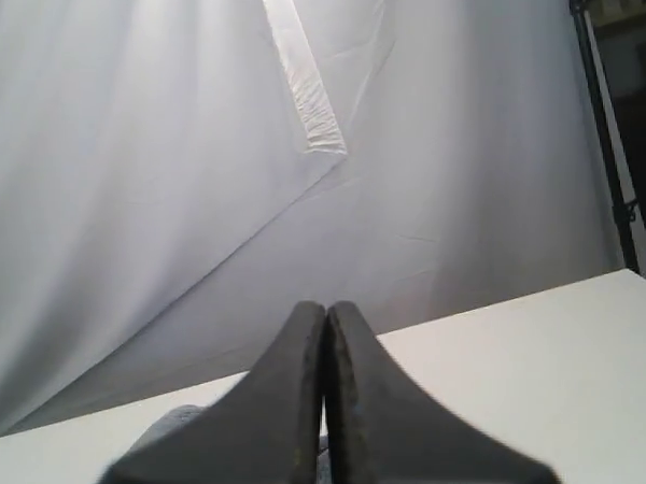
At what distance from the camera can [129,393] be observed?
123.1 centimetres

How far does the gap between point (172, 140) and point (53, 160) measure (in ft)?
0.847

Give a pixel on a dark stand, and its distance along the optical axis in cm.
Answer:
(605, 144), 105.1 cm

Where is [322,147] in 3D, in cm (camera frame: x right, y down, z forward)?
(-0.1, -19.4, 108.3)

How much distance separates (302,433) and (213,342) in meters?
1.171

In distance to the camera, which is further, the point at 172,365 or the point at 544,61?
the point at 172,365

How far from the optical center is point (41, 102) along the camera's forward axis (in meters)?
1.083

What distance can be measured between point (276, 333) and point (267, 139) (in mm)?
431

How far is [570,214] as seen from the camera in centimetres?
111.2

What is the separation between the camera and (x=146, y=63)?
1.056m

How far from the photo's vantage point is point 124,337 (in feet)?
3.942

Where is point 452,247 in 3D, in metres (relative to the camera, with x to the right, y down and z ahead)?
(0.276, 0.012, 1.134)

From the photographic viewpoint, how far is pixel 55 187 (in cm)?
112.6

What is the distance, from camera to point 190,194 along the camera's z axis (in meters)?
1.121

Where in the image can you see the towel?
(170, 422)

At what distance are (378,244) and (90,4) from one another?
75.3 cm

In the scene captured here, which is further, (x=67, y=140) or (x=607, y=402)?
(x=67, y=140)

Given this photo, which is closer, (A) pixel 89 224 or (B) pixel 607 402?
(B) pixel 607 402

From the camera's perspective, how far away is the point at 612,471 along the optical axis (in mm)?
399
